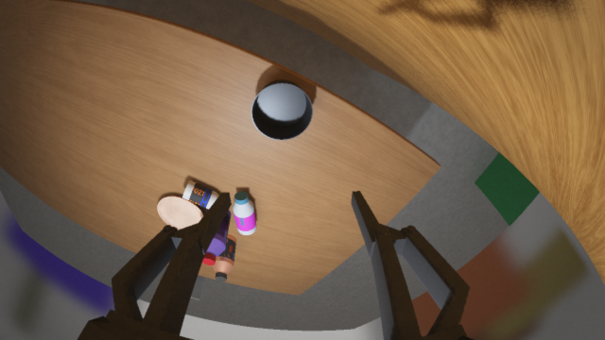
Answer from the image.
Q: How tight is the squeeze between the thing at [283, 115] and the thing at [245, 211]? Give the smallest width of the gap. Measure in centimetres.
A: roughly 16.1 cm
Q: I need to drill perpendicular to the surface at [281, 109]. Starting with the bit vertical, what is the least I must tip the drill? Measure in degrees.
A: roughly 0 deg
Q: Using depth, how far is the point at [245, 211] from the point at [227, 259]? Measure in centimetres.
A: roughly 16.4 cm
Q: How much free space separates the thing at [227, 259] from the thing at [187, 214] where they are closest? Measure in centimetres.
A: roughly 5.6 cm
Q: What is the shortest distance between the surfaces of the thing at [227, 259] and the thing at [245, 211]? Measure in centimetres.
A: roughly 7.2 cm
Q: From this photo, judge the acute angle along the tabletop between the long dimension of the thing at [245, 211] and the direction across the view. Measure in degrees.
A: roughly 87 deg
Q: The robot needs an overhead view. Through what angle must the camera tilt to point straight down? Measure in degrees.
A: roughly 37 deg
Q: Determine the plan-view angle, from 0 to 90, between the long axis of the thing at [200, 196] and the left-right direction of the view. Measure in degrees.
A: roughly 35 deg
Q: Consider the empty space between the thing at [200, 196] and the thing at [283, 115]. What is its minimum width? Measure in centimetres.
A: roughly 19.8 cm
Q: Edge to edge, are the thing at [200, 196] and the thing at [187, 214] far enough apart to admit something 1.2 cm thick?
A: yes
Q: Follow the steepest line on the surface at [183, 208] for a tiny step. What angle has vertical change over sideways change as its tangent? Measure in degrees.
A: roughly 1 deg
